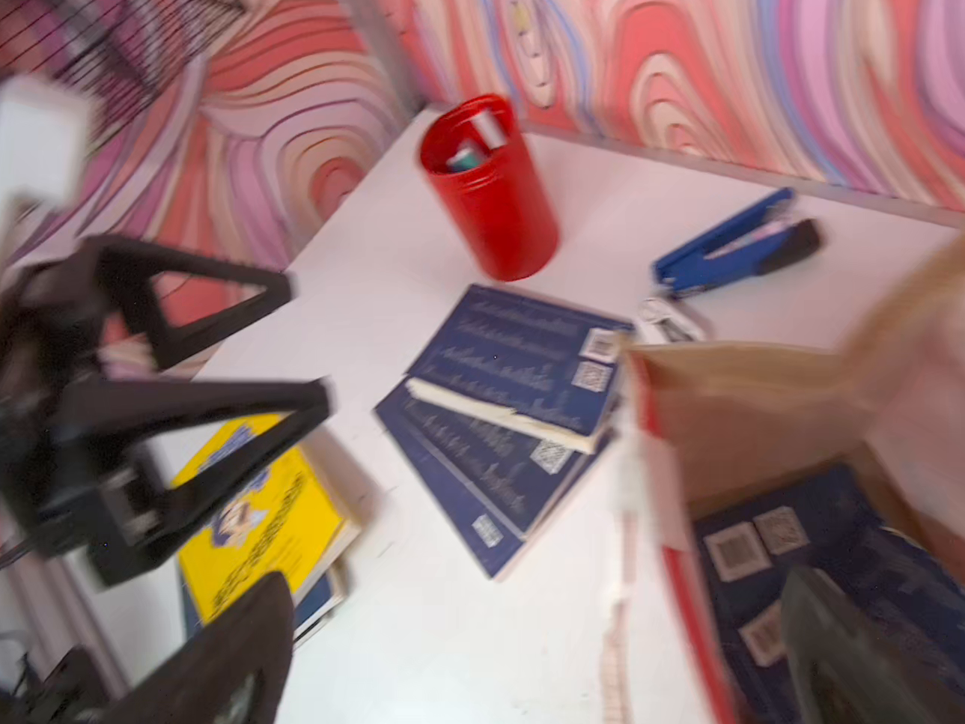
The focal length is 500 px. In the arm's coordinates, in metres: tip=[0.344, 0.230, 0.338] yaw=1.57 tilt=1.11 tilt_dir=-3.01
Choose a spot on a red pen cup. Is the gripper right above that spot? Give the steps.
Red pen cup: at (492, 198)
Where the gripper would land: (662, 678)
Offset right in the picture ≈ -0.108 m
Offset up in the picture ≈ 0.358 m
Picture right, in the arm's axes = (cos(yaw), sin(yaw)) = (cos(1.57), sin(1.57)) = (0.001, 1.000)
Picture up, in the arm's axes = (-sin(yaw), cos(yaw)) = (-1.000, 0.001)
Move = offset right × picture right + offset up × picture up = -0.108 × (0.001, 1.000) + 0.358 × (-1.000, 0.001) = (-0.358, -0.108) m
Goal = tip + move = (0.344, 0.230) + (-0.358, -0.108) = (-0.014, 0.122) m
Distance to move = √((-0.358)² + (-0.108)²) = 0.374 m
Lined up (within 0.02 m)? 0.374 ≥ 0.02, so no
